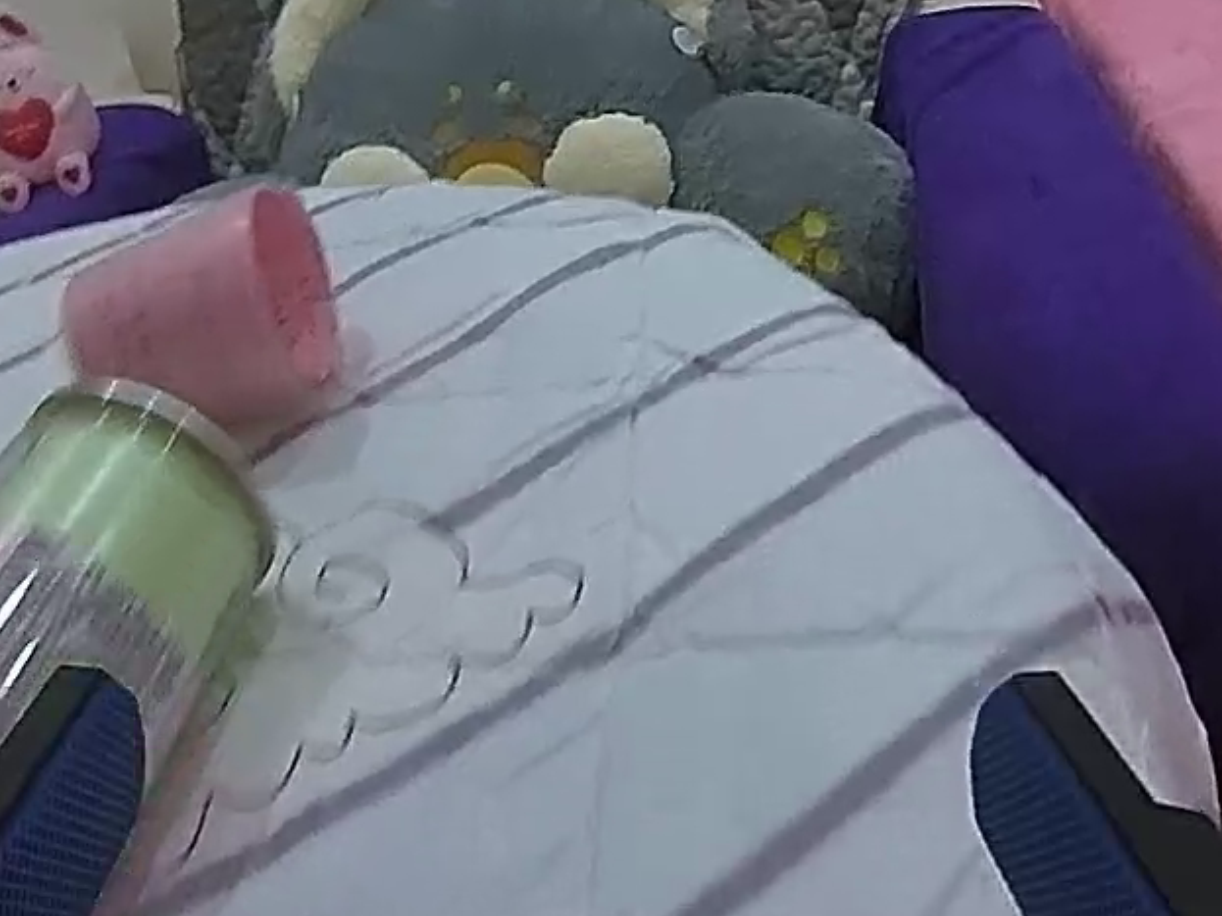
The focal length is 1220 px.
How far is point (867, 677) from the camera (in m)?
0.231
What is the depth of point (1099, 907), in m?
0.085
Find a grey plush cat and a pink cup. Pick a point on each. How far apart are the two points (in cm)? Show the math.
Grey plush cat: pixel (589, 53), depth ~ 87.8 cm
Pink cup: pixel (206, 310), depth ~ 32.3 cm
Gap in the image plane ~ 24.8 cm
Depth gap = 87.8 - 32.3 = 55.5 cm
Distance = sqrt(gap in the image plane**2 + depth gap**2) = sqrt(24.8**2 + 55.5**2) = 60.8 cm
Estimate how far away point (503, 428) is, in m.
0.326
